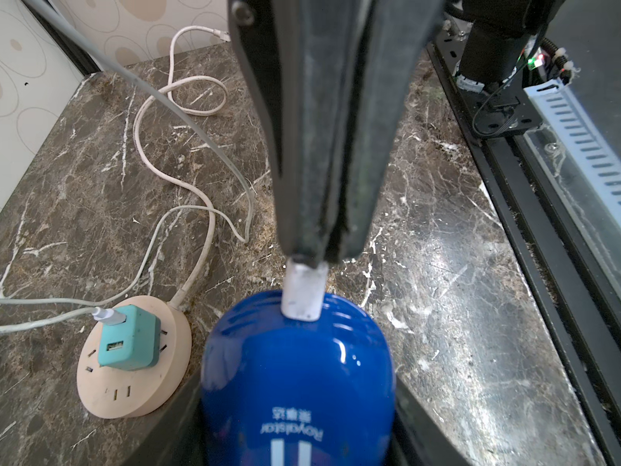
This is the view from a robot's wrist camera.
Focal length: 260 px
closer: point (352, 416) or point (220, 38)	point (352, 416)
distance from camera to point (527, 83)	14.3 inches
point (234, 441) distance from viewpoint	2.6 inches
point (142, 52) depth value	23.6 inches
